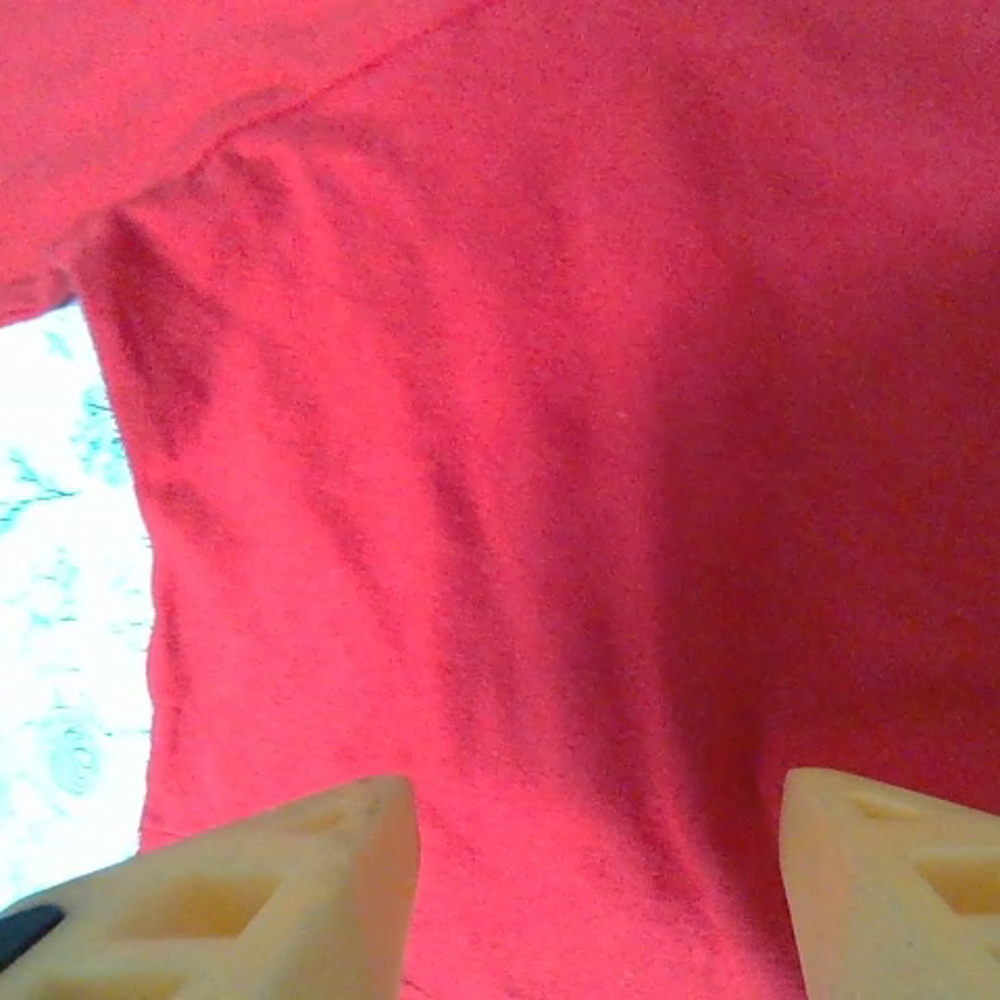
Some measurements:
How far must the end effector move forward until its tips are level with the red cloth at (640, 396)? 5.1 centimeters along the approach axis.
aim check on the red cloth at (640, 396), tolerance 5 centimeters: Yes.
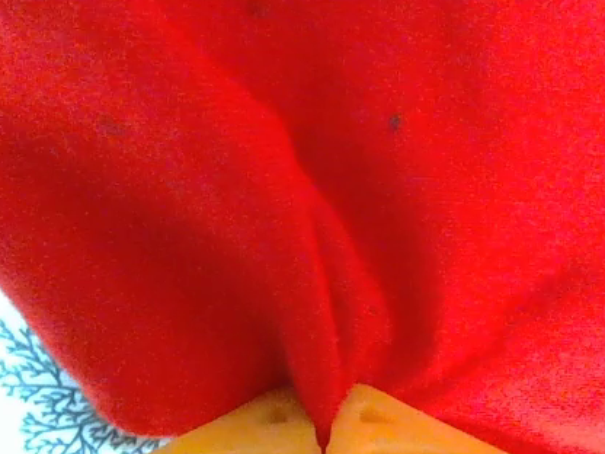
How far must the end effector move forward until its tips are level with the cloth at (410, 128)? 1.4 centimeters along the approach axis.
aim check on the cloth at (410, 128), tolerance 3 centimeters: No.
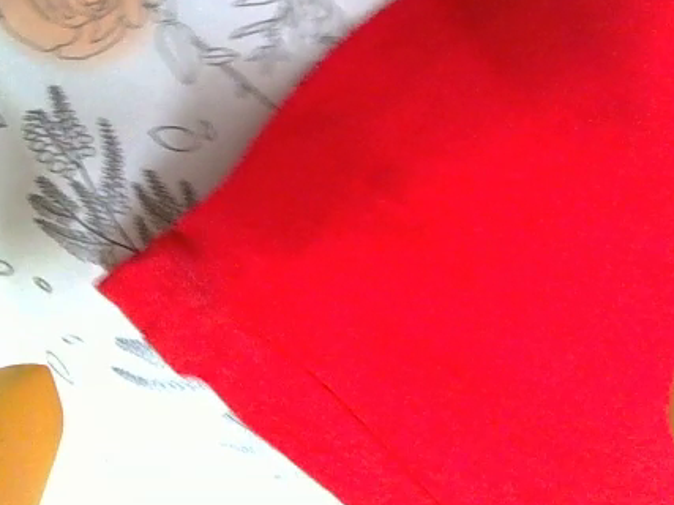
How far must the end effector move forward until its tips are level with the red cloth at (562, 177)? 6.8 centimeters along the approach axis.
